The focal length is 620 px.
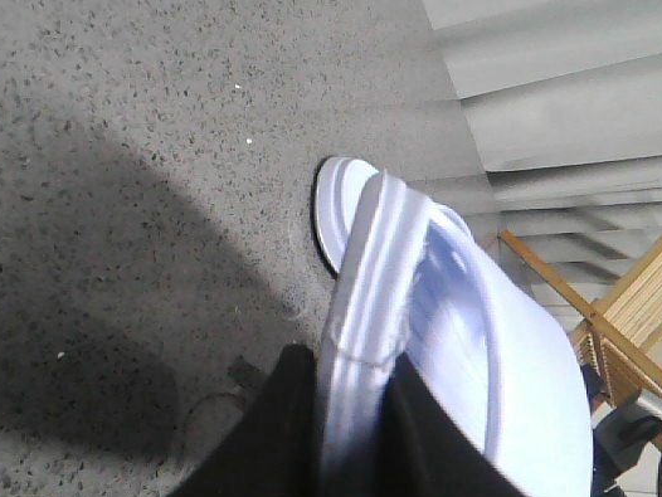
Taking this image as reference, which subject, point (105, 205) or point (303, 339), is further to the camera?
point (303, 339)

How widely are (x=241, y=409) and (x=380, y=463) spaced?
212 millimetres

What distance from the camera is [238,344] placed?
0.982 ft

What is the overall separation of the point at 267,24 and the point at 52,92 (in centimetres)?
16.0

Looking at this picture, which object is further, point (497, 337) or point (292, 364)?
point (497, 337)

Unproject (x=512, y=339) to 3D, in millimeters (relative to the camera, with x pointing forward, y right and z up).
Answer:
(144, 42, -21)

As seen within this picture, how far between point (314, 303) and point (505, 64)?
18.71 inches

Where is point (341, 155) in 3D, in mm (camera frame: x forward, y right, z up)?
(424, 7, 64)

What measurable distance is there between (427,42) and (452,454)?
2.051 feet

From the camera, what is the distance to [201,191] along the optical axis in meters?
0.278

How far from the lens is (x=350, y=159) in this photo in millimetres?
412

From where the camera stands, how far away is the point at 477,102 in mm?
820

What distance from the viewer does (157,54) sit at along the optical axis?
0.254m

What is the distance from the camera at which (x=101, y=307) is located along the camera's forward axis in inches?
8.76

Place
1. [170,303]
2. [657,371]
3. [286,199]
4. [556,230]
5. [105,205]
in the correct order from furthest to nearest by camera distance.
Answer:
[556,230]
[657,371]
[286,199]
[170,303]
[105,205]

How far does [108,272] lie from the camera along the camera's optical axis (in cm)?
22.6

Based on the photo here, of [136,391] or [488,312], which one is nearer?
[488,312]

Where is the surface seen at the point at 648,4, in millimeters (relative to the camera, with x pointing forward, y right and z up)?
(634, 332, 255)

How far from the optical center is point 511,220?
1119mm

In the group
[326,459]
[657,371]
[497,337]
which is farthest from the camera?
[657,371]

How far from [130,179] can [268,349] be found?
0.125 metres

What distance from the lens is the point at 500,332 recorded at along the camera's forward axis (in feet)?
0.464

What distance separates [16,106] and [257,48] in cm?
15.8
